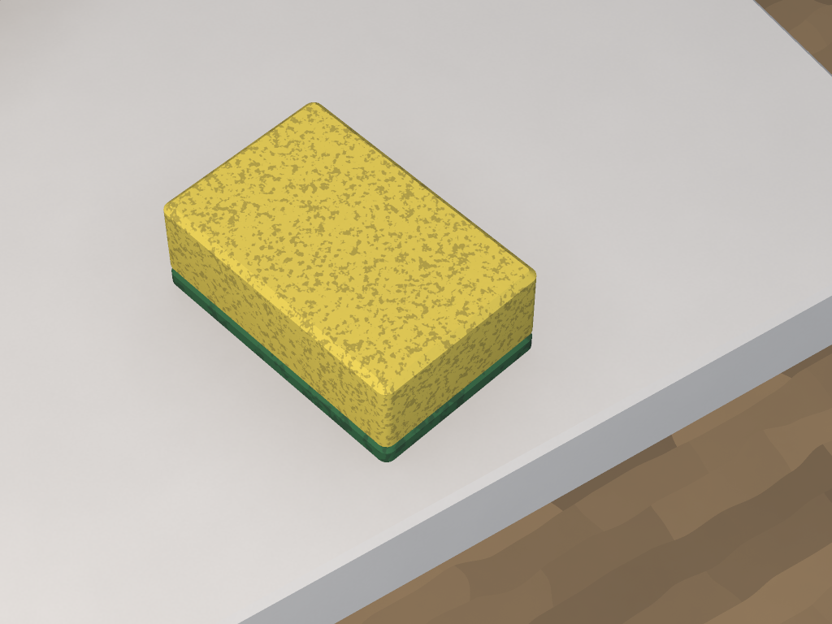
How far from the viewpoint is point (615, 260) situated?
2.074 feet

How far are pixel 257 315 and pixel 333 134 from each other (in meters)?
0.06

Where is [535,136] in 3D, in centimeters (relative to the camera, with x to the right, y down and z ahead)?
(3.4, -5.0, 65.9)

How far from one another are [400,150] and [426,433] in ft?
0.32

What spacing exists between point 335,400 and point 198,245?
54 millimetres

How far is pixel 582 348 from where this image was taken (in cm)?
61.4

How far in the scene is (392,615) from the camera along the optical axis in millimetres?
1318

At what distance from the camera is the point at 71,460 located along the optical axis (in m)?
0.59

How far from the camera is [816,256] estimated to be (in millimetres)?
633

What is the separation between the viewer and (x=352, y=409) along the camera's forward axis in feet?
1.92

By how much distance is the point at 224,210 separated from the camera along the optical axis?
0.60m

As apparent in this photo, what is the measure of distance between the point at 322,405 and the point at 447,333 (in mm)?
43

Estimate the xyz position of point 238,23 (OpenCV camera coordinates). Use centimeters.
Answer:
(-5.3, -8.6, 68.6)

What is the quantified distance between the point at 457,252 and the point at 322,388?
0.05m

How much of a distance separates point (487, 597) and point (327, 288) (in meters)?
0.76

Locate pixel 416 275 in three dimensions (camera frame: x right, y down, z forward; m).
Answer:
(0.000, -0.009, 0.587)

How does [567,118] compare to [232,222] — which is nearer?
[232,222]

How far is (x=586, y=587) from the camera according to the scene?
52.34 inches

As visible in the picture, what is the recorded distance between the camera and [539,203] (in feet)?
2.11

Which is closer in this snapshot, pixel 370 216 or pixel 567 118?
pixel 370 216
